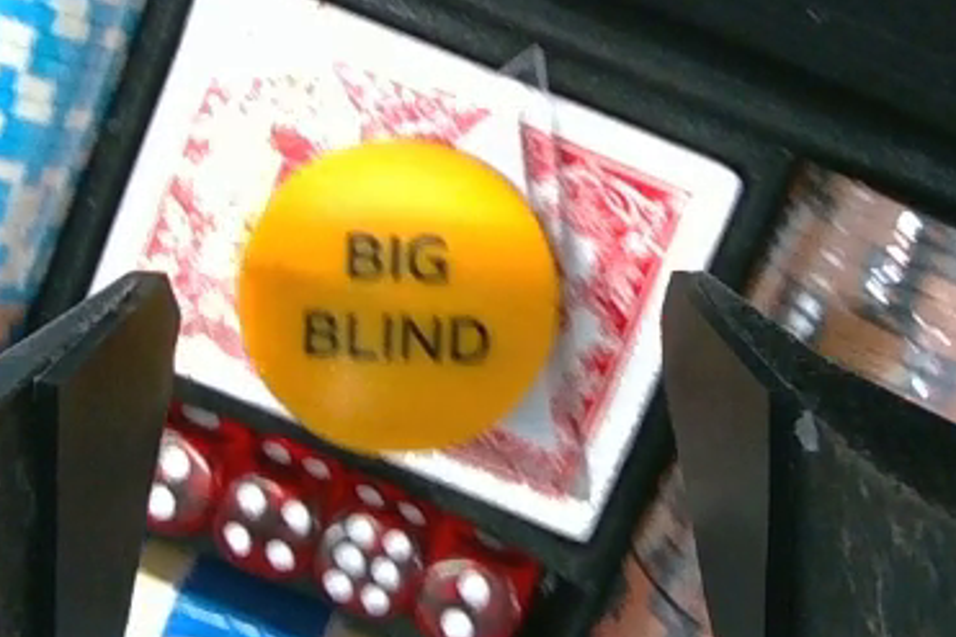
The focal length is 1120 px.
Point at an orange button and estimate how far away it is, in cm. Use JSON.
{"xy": [398, 292], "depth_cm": 16.8}
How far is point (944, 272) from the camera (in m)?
0.153
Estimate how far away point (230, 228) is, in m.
0.180
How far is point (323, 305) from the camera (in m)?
0.169
